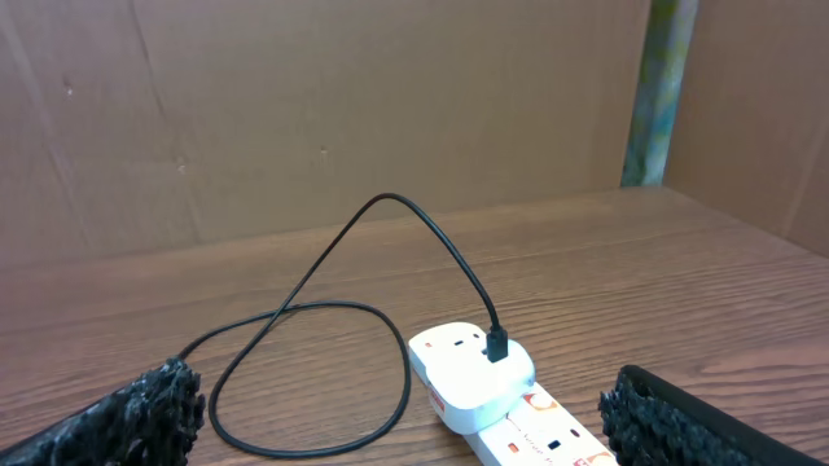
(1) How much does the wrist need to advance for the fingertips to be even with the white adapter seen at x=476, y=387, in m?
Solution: Roughly 0.128 m
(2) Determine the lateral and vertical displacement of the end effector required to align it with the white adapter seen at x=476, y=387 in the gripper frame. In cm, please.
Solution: 4.0 cm to the right; 12.9 cm down
